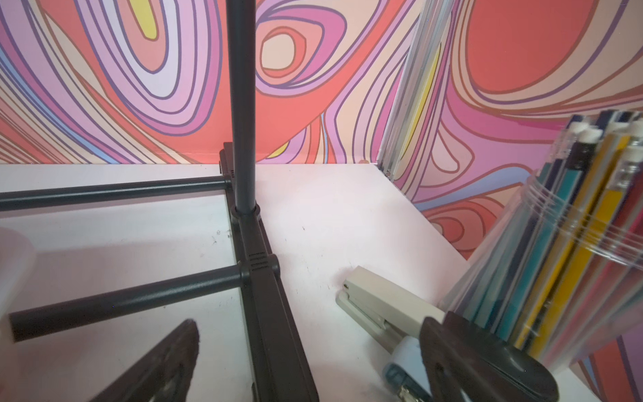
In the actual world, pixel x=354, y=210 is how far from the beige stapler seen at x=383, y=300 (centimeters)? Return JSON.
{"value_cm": 17.7}
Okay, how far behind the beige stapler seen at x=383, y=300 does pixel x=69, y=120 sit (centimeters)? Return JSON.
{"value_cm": 15.8}
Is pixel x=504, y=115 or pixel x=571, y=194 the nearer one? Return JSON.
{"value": "pixel x=571, y=194"}
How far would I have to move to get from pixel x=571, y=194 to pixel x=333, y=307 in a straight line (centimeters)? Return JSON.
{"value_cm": 18.5}
